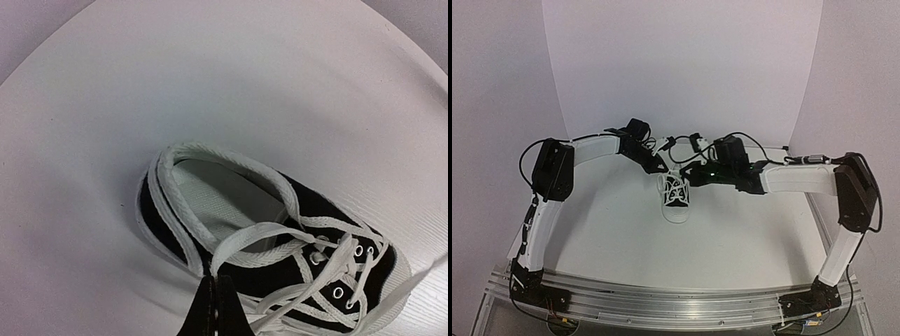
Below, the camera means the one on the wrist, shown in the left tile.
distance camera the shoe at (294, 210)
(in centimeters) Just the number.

12.4

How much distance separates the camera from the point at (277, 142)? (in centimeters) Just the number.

21.1

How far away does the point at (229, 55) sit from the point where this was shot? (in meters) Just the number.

0.239

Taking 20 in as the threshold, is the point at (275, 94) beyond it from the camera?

no

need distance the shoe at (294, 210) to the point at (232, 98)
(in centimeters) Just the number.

13.2

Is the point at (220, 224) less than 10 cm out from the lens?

no

